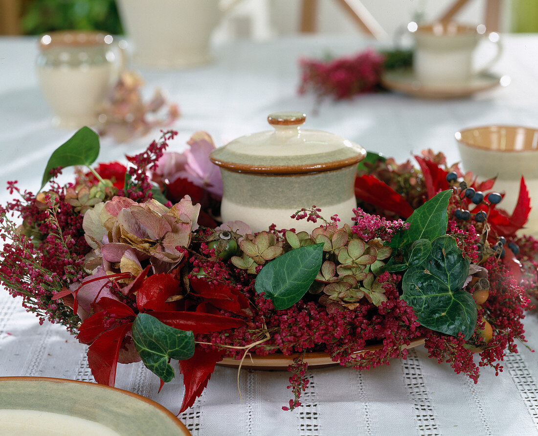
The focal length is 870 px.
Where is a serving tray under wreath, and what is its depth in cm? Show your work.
Location: (307, 356)
Edges: (220, 365), (422, 344)
Apparent span = sqrt((422 - 220)**2 + (365 - 344)**2) = 203 px
Actual span ~ 13.9 cm
Depth = focal length * actual span / apparent span = 870 * 13.9 / 203 = 59.6 cm
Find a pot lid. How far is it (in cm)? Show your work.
Location: (288, 149)
Edges: (211, 152), (362, 147)
Apparent span = sqrt((362 - 211)**2 + (152 - 147)**2) = 151 px
Actual span ~ 11.3 cm
Depth = focal length * actual span / apparent span = 870 * 11.3 / 151 = 65.1 cm
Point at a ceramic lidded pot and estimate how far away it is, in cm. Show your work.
Location: (287, 174)
Edges: (222, 181), (356, 167)
Apparent span = sqrt((356 - 222)**2 + (181 - 167)**2) = 135 px
Actual span ~ 10.1 cm
Depth = focal length * actual span / apparent span = 870 * 10.1 / 135 = 65.1 cm
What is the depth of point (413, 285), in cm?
59.5
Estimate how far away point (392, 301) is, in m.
0.59
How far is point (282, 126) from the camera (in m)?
0.67
